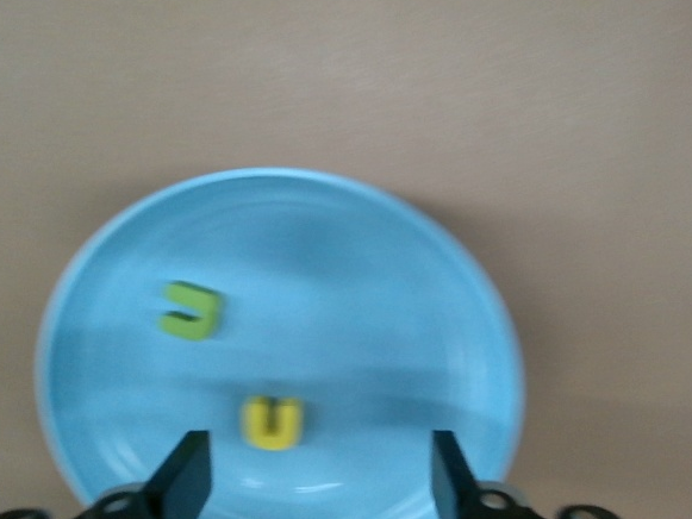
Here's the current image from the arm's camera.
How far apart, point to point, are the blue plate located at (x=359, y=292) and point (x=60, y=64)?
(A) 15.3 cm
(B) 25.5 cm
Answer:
A
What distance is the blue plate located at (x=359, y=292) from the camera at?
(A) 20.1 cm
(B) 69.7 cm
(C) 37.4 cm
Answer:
A
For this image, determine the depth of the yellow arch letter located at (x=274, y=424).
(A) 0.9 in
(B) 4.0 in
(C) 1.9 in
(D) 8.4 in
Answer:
D
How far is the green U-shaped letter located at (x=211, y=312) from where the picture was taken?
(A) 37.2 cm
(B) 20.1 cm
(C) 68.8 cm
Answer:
B
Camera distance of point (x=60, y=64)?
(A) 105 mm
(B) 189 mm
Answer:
B
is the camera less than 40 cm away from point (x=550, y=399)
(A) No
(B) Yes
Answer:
B
